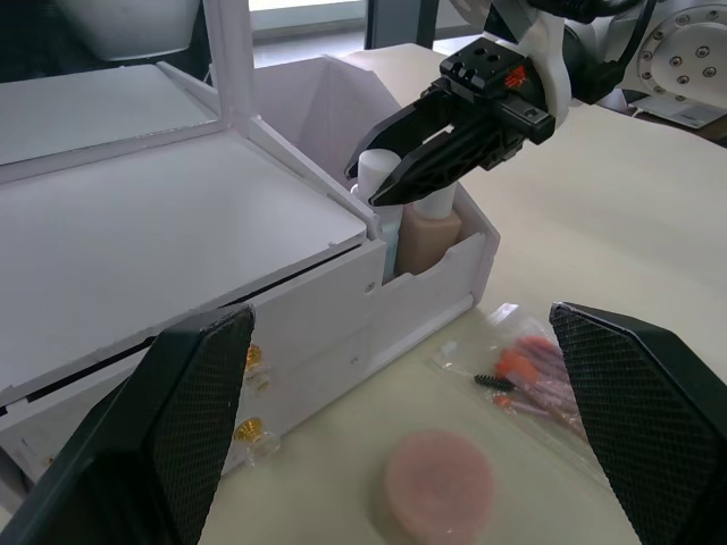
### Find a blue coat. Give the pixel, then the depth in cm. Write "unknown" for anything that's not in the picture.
unknown

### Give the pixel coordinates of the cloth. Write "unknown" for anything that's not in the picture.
unknown

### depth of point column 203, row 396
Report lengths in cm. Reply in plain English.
Looks like 7.3 cm.

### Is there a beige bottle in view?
Yes

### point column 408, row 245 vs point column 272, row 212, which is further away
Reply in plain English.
I think point column 408, row 245.

